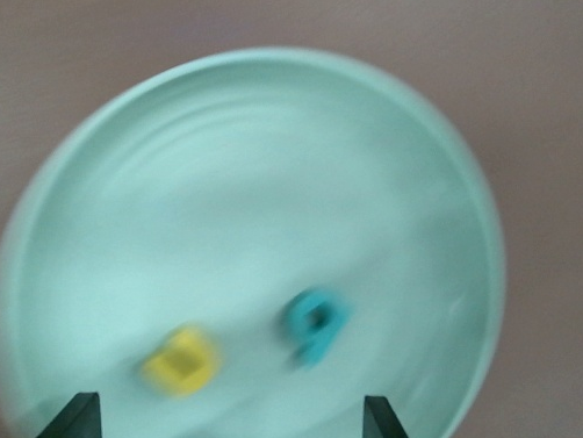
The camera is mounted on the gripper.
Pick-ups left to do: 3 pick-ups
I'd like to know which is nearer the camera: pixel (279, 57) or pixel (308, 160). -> pixel (279, 57)
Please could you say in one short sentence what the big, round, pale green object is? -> It is a plate.
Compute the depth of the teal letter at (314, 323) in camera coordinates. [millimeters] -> 198
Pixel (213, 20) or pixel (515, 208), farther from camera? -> pixel (515, 208)
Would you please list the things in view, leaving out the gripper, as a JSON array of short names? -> ["plate", "yellow letter-shaped piece", "teal letter-shaped piece"]
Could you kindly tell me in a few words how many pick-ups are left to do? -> 3 pick-ups
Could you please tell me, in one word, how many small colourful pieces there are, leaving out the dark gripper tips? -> Two
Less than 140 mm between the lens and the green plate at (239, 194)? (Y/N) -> N
